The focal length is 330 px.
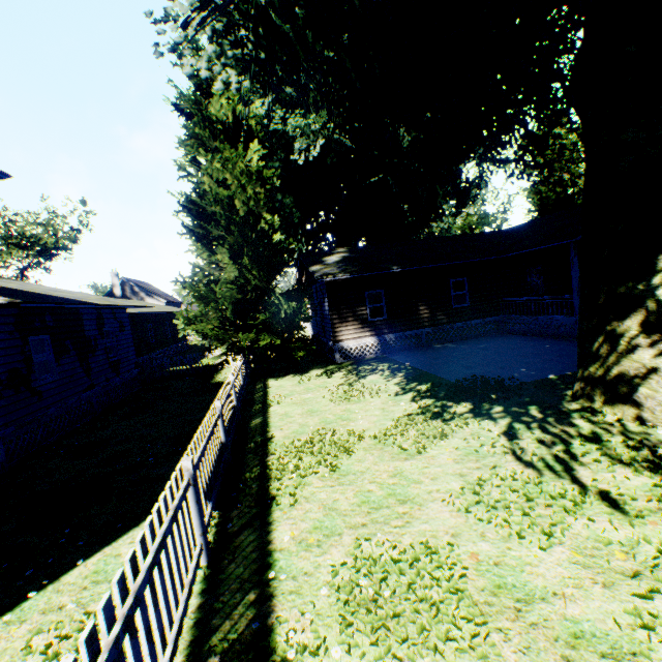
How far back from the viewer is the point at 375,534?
4668 millimetres

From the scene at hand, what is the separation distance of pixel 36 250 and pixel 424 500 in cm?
5553

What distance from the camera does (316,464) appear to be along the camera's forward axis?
6.92 metres

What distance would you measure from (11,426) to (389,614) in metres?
11.4

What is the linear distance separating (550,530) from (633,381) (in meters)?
4.58

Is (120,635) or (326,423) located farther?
(326,423)

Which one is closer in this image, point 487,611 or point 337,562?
point 487,611

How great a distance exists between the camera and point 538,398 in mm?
8766

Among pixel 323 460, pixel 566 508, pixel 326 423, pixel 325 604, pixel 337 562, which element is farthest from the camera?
pixel 326 423

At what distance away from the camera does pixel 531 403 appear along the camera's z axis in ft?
27.9

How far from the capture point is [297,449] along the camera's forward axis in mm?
7656

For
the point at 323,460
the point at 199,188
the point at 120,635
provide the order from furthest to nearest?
the point at 199,188 > the point at 323,460 > the point at 120,635

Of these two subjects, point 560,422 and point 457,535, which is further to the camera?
point 560,422

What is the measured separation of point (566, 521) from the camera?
4395mm

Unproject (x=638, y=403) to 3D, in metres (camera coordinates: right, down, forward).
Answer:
(6.27, 1.49, 6.74)

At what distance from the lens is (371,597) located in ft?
12.2

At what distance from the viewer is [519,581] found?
11.9 feet

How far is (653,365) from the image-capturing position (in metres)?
6.66

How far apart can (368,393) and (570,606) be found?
26.9 feet

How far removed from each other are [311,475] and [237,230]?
1184cm

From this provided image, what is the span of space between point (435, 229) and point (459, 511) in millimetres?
71897

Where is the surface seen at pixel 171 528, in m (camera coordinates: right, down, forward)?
(-1.71, 2.11, 3.54)

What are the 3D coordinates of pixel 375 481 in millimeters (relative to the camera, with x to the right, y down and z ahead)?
(814, 2721, 5984)
